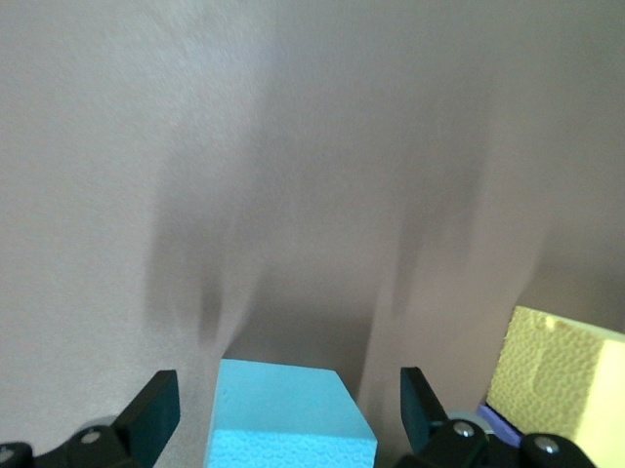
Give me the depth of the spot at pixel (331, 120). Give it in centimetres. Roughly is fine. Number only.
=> 19
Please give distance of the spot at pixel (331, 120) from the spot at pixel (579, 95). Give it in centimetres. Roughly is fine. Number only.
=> 14
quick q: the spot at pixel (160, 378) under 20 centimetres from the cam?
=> yes
